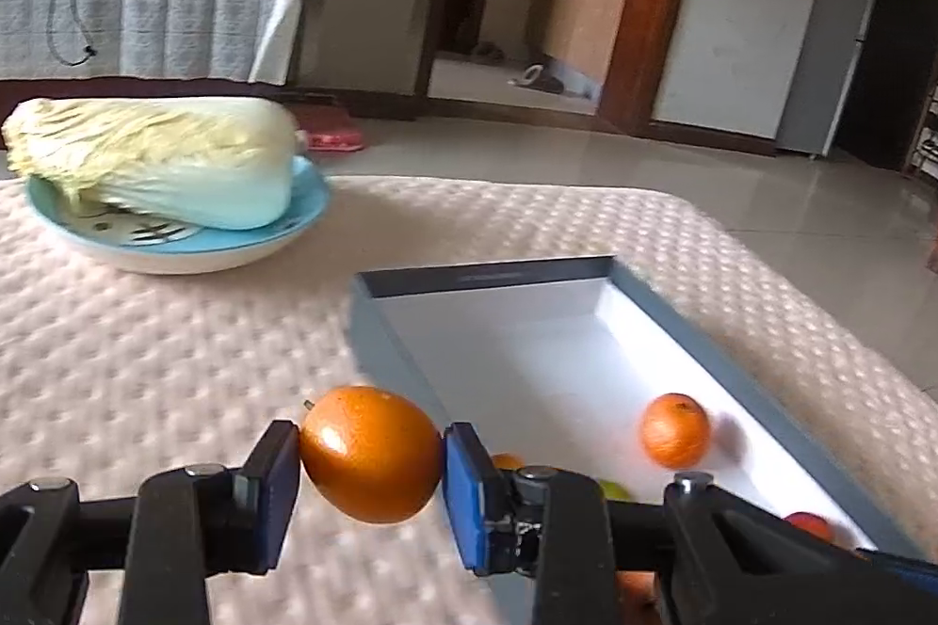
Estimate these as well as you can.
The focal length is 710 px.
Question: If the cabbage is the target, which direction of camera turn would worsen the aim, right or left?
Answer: right

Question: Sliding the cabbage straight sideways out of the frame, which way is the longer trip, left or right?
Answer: right

